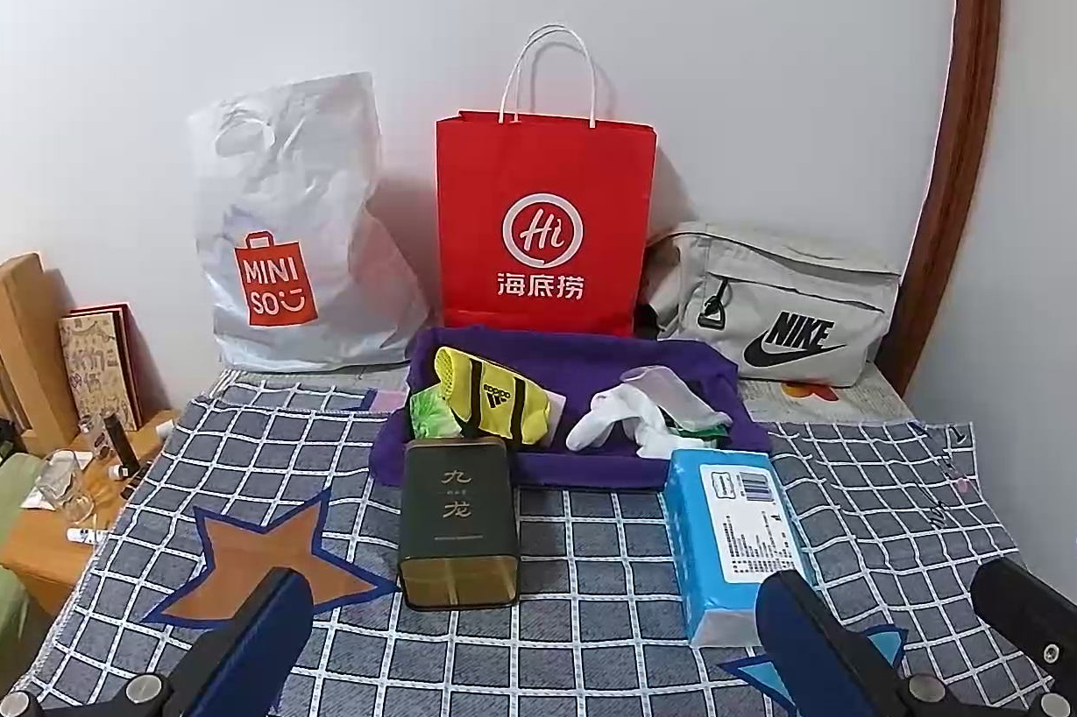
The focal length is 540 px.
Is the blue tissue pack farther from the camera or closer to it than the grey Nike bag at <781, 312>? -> closer
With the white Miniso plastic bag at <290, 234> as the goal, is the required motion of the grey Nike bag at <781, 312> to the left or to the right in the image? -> left
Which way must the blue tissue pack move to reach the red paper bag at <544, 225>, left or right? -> left
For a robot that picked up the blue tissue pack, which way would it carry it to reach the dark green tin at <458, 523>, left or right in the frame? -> left
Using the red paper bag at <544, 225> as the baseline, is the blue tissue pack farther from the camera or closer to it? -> closer
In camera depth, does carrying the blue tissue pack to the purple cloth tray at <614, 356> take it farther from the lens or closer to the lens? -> farther
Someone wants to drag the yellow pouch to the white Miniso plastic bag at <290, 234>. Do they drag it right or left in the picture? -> left
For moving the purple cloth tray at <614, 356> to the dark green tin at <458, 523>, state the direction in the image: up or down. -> down
